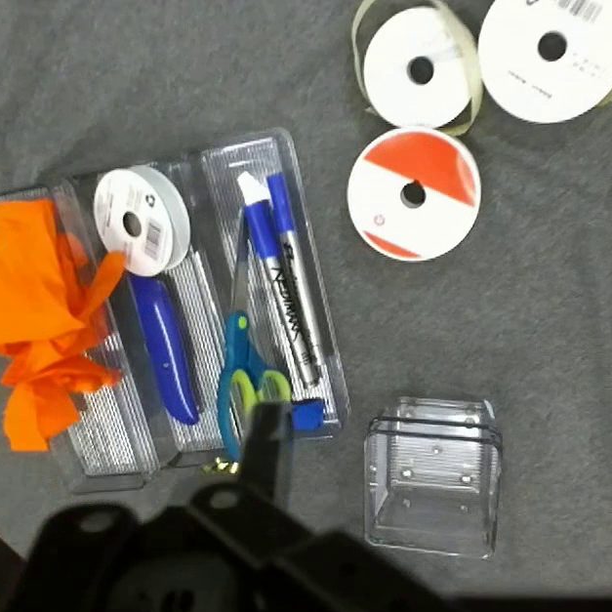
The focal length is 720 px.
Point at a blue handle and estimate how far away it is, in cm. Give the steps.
Position in the image: (156, 313)
Edges: (147, 277), (186, 424)
Apparent span = sqrt((186 - 147)^2 + (424 - 277)^2) = 152 px
Actual span ≈ 12.3 cm
Depth = focal length * actual span / apparent span = 720 * 12.3 / 152 = 58.3 cm
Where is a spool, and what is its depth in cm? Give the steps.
Position in the image: (413, 191)
Edges: (347, 194), (480, 194)
Apparent span = 480 - 347 = 133 px
Actual span ≈ 10.2 cm
Depth = focal length * actual span / apparent span = 720 * 10.2 / 133 = 55.2 cm
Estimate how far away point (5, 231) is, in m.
0.501
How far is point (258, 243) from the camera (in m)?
0.585
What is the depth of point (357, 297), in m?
0.608
